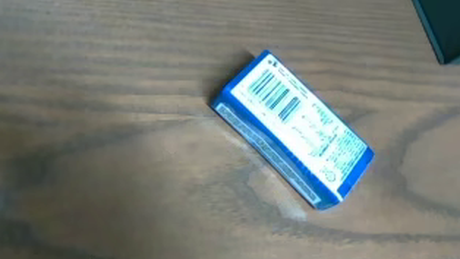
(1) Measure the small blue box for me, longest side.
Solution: 0.075 m
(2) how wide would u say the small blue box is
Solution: 0.038 m
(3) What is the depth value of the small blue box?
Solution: 0.224 m
